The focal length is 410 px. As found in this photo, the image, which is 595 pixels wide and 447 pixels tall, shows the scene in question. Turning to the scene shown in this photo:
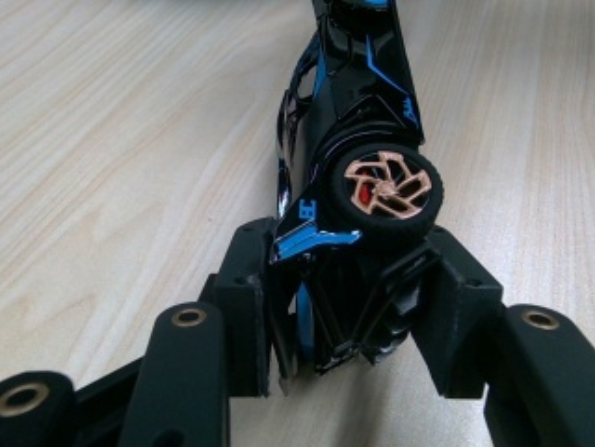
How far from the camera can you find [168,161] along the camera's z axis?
172 millimetres

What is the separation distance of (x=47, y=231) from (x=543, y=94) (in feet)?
0.73

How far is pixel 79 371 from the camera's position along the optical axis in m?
0.12

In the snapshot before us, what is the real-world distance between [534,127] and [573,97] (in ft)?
0.10

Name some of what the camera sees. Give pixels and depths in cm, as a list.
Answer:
- toy car [354, 140]: 7.3 cm

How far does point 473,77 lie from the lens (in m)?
0.20

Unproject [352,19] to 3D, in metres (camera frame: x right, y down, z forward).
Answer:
(0.013, -0.048, 0.095)

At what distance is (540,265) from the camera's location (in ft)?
0.45

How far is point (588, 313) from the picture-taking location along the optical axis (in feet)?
0.42

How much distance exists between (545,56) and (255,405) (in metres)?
0.22

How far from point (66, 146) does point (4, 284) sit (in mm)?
67

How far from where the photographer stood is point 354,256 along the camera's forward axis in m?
0.07

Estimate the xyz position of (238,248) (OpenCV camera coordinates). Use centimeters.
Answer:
(-1.2, 0.5, 8.3)

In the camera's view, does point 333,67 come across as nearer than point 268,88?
Yes

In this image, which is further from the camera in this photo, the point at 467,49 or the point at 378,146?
the point at 467,49

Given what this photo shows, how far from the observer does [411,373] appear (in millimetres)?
120

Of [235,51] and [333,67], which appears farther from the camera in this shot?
[235,51]

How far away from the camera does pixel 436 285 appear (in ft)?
0.25
